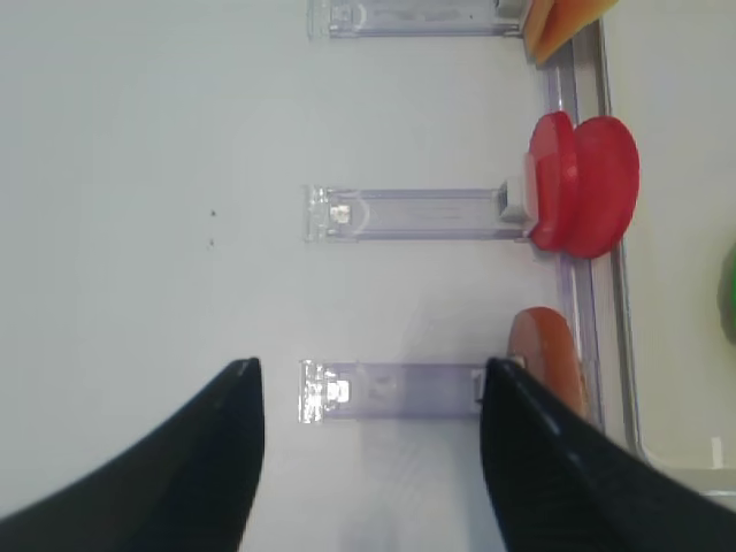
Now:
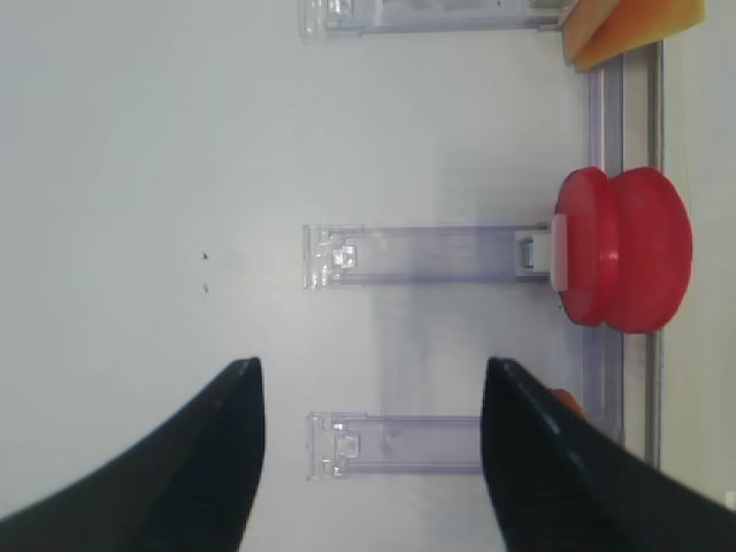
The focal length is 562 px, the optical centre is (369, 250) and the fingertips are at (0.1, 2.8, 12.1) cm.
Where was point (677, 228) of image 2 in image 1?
[628, 158]
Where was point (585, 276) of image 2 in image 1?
[552, 207]
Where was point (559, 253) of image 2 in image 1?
[530, 188]
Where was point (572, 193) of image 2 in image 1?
[540, 137]
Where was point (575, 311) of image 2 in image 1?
[543, 240]
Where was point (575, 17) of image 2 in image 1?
[532, 16]
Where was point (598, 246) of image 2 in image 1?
[561, 177]
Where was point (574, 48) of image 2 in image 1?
[534, 39]
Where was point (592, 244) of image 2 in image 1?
[556, 177]
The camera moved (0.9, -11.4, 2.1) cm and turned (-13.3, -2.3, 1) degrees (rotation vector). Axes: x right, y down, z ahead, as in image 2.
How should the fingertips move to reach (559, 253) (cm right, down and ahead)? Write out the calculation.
Match in image 1: (530, 188)
Lens distortion: small
Without the rotation = (530, 188) rotated by (13.3, 2.3, -1) degrees = (562, 45)
Parallax in y = 45 - 253 = -208 px
Pixels from centre = 45 - 250 = -205 px
Depth = (focal length * move down - pixels from centre * move ahead) / parallax = (562 * (-11.4) - (-205) * 2.1) / (-208) = (-6406.8 - (-430.5)) / (-208) = -5976.3 / (-208) = 28.7 cm
Right of the camera = (x - centre x) * depth / focal length = (559 - 369) * 28.7 / 562 = 9.7 cm
Down from the camera = (y - centre y) * depth / focal length = (253 - 250) * 28.7 / 562 = 0.2 cm
From the fingertips = (right, down, depth) - fingertips = (9.7, 0.2, 28.7) - (0.1, 2.8, 12.1) = (9.6, -2.6, 16.6) cm
Is that point where the fingertips would close? no
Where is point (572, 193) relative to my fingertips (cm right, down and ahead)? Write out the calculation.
Match in image 1: (540, 137)
Lens distortion: small
Without the rotation = (540, 137) rotated by (13.3, 2.3, -1) degrees = (577, -14)
Parallax in y = -14 - 193 = -207 px
Pixels from centre = -14 - 250 = -264 px
Depth = (focal length * move down - pixels from centre * move ahead) / parallax = (562 * (-11.4) - (-264) * 2.1) / (-207) = (-6406.8 - (-554.4)) / (-207) = -5852.4 / (-207) = 28.3 cm
Right of the camera = (x - centre x) * depth / focal length = (572 - 369) * 28.3 / 562 = 10.2 cm
Down from the camera = (y - centre y) * depth / focal length = (193 - 250) * 28.3 / 562 = -2.9 cm
From the fingertips = (right, down, depth) - fingertips = (10.2, -2.9, 28.3) - (0.1, 2.8, 12.1) = (10.1, -5.7, 16.2) cm
Is that point where the fingertips would close? no
